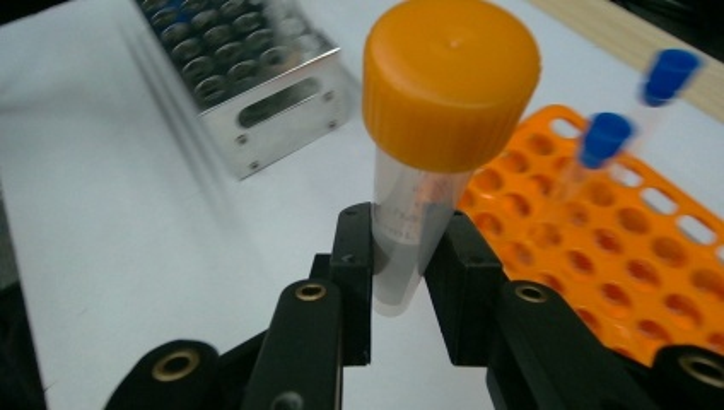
measured distance the orange cap at column 451, row 50 to the blue cap at column 675, row 65 = 16.2 centimeters
the blue cap at column 675, row 65 width, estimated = 1.5 centimeters
closest to lens, the blue cap at column 675, row 65 or the orange cap at column 451, row 50 = The orange cap
